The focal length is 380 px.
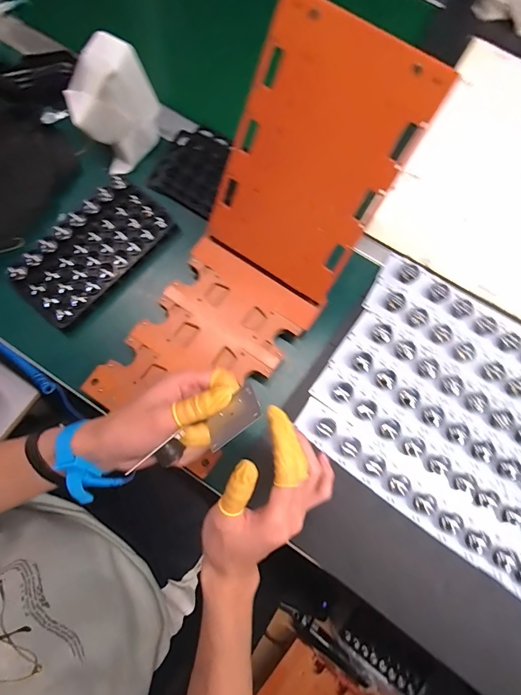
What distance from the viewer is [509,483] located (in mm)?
434

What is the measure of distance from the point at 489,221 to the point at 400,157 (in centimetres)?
25.4

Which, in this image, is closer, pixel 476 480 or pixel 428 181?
pixel 476 480

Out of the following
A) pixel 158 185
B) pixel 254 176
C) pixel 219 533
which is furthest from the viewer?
pixel 158 185

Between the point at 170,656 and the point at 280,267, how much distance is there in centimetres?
55.4

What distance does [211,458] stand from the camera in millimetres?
405

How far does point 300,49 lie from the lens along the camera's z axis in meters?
0.32

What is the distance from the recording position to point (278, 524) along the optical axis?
291 millimetres

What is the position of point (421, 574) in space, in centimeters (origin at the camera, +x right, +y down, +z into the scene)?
(17.5, 24.5, 41.0)

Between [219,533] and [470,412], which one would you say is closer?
[219,533]

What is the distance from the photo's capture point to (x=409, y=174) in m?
0.52

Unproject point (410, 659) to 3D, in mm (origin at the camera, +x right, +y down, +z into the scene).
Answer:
(322, 671, 815)

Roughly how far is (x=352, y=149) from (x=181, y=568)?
576 mm

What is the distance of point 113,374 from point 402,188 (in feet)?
1.47

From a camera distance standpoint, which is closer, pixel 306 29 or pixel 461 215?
pixel 306 29

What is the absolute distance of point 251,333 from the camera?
441 millimetres

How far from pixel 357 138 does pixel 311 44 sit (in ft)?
0.27

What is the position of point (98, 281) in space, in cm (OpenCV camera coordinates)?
(-19.8, -8.1, 46.4)

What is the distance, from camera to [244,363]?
0.43 meters

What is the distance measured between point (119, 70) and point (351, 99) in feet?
0.88

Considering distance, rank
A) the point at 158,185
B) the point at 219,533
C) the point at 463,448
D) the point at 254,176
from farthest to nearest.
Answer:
the point at 158,185 → the point at 463,448 → the point at 254,176 → the point at 219,533

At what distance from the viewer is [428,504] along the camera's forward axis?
1.355ft

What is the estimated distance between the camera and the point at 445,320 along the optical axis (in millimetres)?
476
